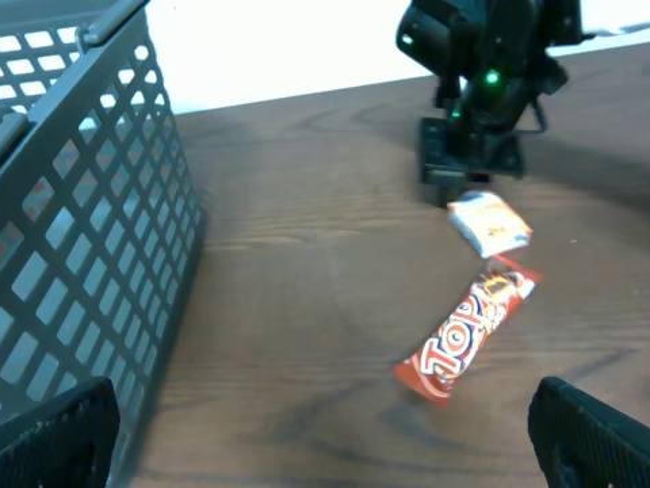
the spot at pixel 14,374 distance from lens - 9 inches.
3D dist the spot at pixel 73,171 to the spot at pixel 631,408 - 17 inches.
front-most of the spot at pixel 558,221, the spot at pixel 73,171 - The spot at pixel 73,171.
